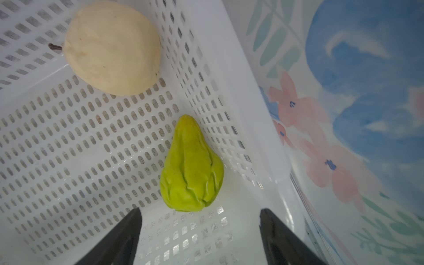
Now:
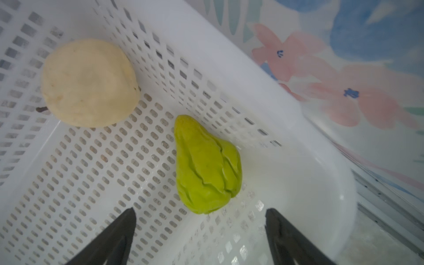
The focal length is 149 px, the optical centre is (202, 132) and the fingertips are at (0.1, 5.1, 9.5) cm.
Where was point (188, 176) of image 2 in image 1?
[176, 175]
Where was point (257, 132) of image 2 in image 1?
[248, 168]
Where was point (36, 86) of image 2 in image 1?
[57, 23]
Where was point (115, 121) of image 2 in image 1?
[125, 94]
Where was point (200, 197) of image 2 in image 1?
[179, 197]
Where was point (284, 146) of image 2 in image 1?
[264, 190]
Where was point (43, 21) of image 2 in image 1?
out of view
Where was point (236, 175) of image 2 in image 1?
[215, 191]
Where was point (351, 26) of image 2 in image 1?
[354, 121]
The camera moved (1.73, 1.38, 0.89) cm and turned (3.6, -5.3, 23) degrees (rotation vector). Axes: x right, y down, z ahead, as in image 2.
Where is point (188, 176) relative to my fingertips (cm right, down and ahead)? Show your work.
Same point in image 1: (176, 175)
Lens distortion: small, but non-square pixels can throw off triangulation
Depth by eye ≈ 12.6 cm
Right of the camera ≈ -1.2 cm
Down from the camera ≈ 3.4 cm
Offset = (right, down, depth) - fingertips = (-1.2, 3.4, 12.6) - (0.1, 5.1, 9.5) = (-1.3, -1.7, 3.1) cm
Would the fingertips close on that exact spot? no
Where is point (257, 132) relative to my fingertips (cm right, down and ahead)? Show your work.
Same point in image 1: (248, 168)
Lens distortion: small, but non-square pixels can throw off triangulation
Depth by eye ≈ 10.2 cm
Right of the camera = (x - centre x) × depth / focal length = (257 - 202) × 10.2 / 149 = 3.8 cm
Down from the camera = (y - centre y) × depth / focal length = (132 - 132) × 10.2 / 149 = 0.0 cm
Offset = (right, down, depth) - fingertips = (3.8, 0.0, 10.2) - (0.1, 5.1, 9.5) = (3.7, -5.1, 0.7) cm
Would the fingertips close on that exact spot? no
